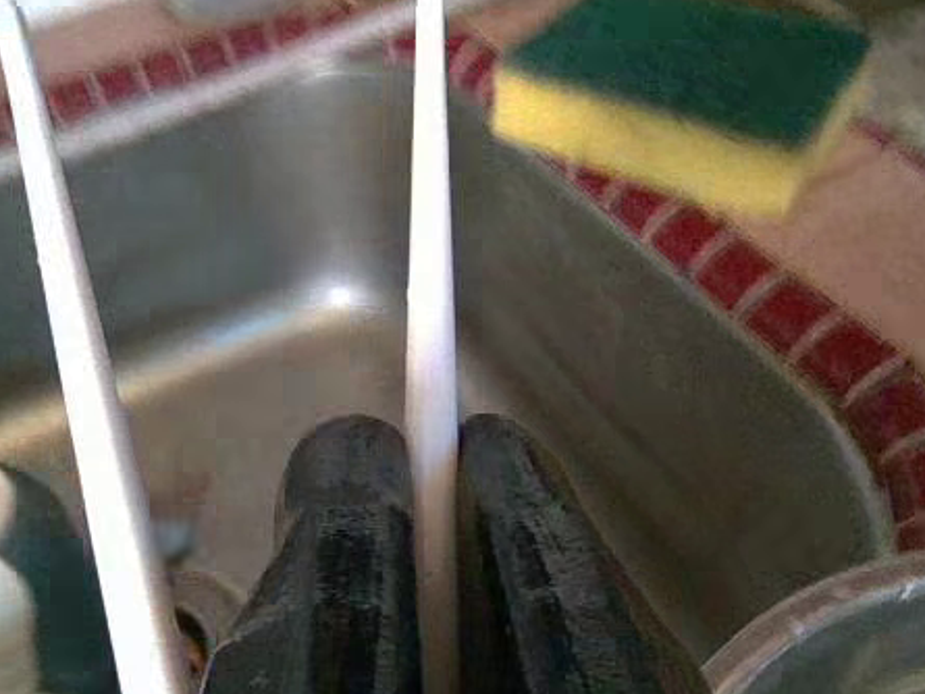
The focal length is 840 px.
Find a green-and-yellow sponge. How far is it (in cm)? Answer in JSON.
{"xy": [703, 98], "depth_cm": 23.4}
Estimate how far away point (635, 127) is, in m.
0.247
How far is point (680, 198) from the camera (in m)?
0.252
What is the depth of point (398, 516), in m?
0.076
